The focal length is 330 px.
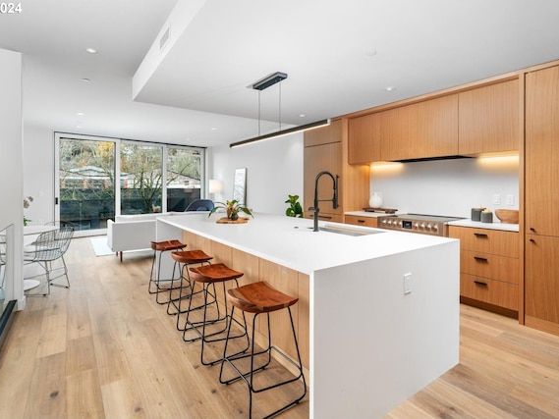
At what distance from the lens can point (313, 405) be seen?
1.48m

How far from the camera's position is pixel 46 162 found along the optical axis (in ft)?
24.9

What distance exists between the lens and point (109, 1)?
2.35m

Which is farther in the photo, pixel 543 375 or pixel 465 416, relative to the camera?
pixel 543 375

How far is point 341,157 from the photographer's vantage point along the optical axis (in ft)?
15.9

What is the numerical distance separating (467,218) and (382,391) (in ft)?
9.17

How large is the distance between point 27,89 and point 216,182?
5146mm

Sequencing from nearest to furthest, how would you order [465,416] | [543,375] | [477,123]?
[465,416]
[543,375]
[477,123]

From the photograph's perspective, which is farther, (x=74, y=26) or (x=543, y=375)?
(x=74, y=26)

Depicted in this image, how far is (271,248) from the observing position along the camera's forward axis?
6.40 feet

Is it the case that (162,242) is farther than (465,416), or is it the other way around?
(162,242)

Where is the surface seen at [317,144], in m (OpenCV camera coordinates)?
(0.63, -1.05, 5.33)

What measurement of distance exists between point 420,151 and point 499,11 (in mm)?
1991

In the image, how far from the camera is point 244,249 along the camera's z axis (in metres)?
2.01

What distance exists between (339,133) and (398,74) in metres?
1.88

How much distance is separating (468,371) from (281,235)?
1.60 meters

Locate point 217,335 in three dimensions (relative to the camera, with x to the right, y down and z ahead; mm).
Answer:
(-521, 1065, 2807)

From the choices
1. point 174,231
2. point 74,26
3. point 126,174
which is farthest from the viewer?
point 126,174

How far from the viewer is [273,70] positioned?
9.66 feet

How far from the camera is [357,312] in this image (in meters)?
1.63

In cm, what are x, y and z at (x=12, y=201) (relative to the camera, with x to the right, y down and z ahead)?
(-242, -7, 308)

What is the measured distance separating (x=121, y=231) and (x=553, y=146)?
5540 millimetres

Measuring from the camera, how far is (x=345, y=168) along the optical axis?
479 cm
